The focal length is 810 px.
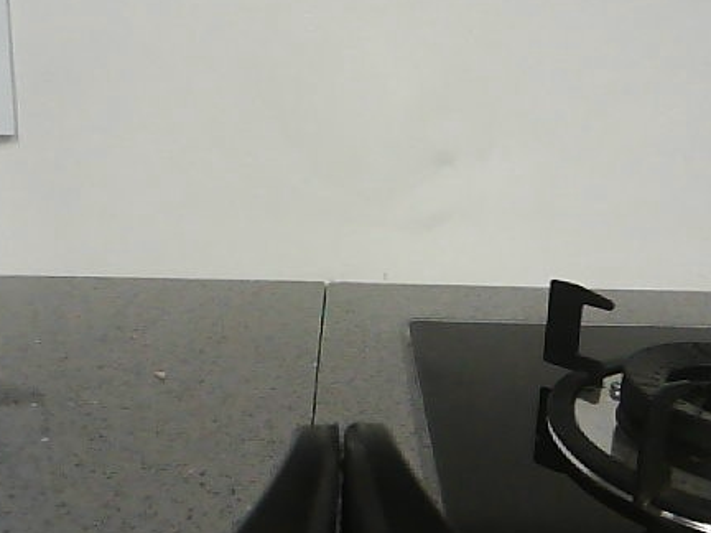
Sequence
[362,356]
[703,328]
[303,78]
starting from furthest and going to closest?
[303,78] > [703,328] > [362,356]

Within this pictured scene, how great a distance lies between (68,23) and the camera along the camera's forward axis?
609 millimetres

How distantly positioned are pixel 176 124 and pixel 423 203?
0.199m

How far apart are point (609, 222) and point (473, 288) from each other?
0.382 ft

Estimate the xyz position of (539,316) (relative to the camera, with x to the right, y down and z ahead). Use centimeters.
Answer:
(12.8, 3.5, 57.6)

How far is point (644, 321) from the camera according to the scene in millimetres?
569

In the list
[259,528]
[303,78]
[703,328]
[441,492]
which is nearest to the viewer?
[259,528]

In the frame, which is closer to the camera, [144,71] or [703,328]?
[703,328]

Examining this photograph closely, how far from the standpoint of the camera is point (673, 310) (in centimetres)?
59.4

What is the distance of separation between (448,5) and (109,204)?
0.299 meters

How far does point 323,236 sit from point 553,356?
22.8 cm

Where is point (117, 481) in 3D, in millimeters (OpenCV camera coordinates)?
(-100, 91, 346)

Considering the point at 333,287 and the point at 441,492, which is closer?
the point at 441,492

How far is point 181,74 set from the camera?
61.8cm

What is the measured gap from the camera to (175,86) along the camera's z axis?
0.620m

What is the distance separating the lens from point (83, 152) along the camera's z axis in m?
0.637

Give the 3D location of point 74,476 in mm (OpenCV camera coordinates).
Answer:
(-120, 90, 350)

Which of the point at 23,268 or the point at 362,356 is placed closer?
the point at 362,356

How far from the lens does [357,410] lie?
0.420m

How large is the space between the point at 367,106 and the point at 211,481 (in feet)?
1.150

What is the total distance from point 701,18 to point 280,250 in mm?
351

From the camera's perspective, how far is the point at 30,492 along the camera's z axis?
1.106ft

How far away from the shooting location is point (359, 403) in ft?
1.411
